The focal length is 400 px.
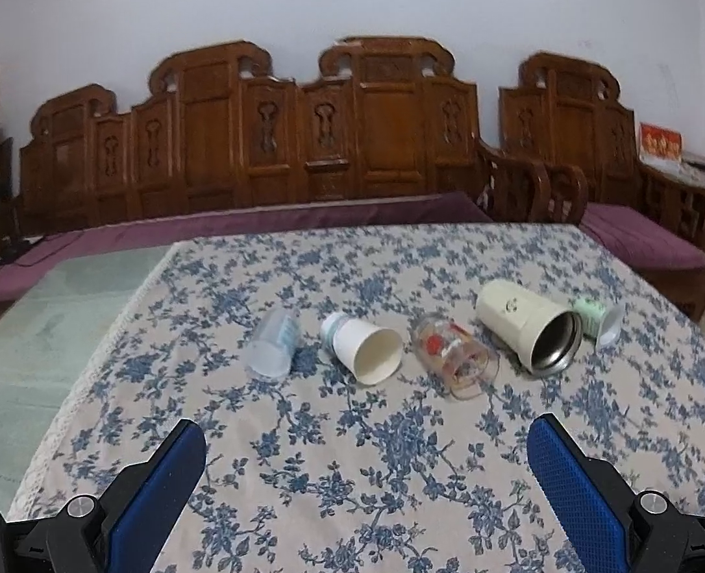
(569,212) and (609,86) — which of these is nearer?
(569,212)

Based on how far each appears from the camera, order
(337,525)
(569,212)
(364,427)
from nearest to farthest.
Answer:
(337,525), (364,427), (569,212)

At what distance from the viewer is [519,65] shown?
1384 mm

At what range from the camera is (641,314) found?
54.8cm

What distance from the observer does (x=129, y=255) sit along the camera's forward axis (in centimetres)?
85.2

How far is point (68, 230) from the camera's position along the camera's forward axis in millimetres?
1502

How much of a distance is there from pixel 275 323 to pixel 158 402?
177 mm

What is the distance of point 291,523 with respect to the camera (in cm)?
29.4

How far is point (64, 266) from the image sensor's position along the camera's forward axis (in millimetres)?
842

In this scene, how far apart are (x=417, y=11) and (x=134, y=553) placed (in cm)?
172.3

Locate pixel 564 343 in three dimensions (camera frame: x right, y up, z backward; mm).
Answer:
(268, -70, -451)

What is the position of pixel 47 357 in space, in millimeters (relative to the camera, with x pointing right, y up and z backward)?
(-504, -107, -507)

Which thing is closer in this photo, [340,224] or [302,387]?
[302,387]

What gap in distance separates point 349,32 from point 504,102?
0.683 metres

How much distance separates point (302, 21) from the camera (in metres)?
1.316

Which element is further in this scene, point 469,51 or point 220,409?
point 469,51

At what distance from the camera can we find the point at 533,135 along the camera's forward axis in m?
1.455

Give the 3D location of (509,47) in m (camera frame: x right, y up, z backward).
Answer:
(0.636, 1.006, -1.352)

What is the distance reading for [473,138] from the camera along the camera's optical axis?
57.12 inches

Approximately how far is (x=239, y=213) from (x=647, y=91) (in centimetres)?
194.2

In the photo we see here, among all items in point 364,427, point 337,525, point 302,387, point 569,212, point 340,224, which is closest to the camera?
point 337,525

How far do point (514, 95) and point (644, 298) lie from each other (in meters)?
1.155

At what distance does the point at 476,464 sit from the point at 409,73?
4.772 ft
